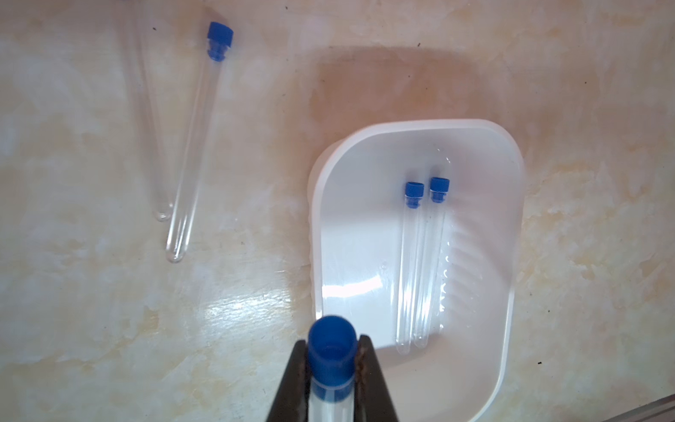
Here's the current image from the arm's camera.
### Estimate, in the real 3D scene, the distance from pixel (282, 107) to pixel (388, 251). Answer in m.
roughly 0.153 m

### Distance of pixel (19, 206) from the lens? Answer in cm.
roughly 17.8 cm

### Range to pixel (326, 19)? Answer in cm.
roughly 20.8 cm

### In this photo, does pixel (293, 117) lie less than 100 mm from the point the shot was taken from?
no

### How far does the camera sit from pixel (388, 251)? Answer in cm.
roughly 27.4 cm

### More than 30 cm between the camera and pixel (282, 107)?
no

